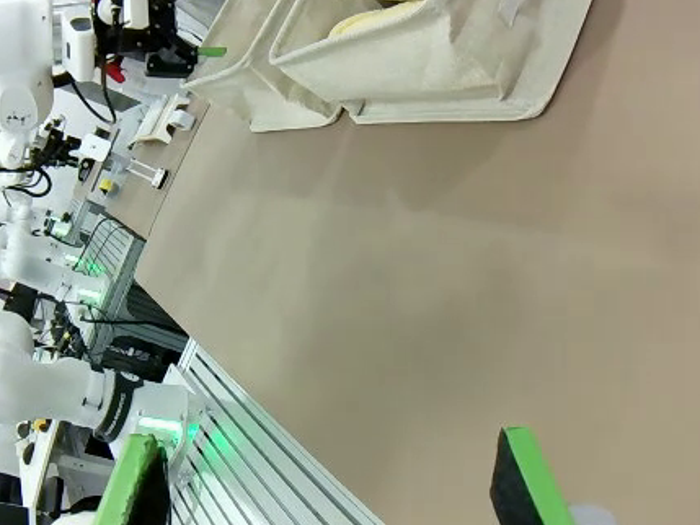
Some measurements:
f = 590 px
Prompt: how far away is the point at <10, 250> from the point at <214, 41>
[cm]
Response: 150.6

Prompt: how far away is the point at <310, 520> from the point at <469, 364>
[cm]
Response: 40.4

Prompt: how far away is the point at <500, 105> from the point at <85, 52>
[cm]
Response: 45.2

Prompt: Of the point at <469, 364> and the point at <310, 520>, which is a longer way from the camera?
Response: point at <310, 520>

